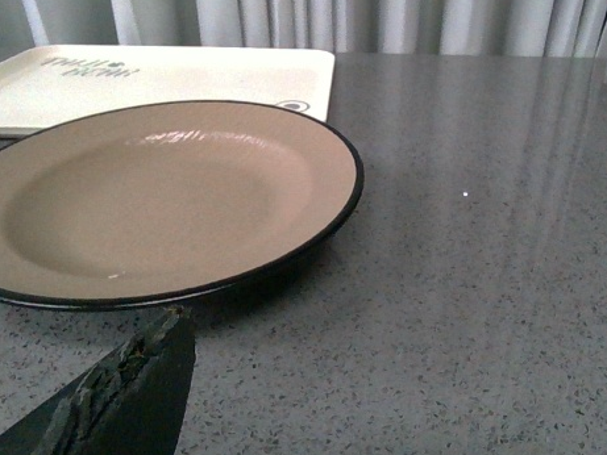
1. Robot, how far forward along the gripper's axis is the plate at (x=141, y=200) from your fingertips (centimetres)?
21 centimetres
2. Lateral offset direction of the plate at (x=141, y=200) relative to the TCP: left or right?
left
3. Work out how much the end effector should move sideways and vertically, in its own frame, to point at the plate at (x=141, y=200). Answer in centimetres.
14 centimetres left, then 9 centimetres down
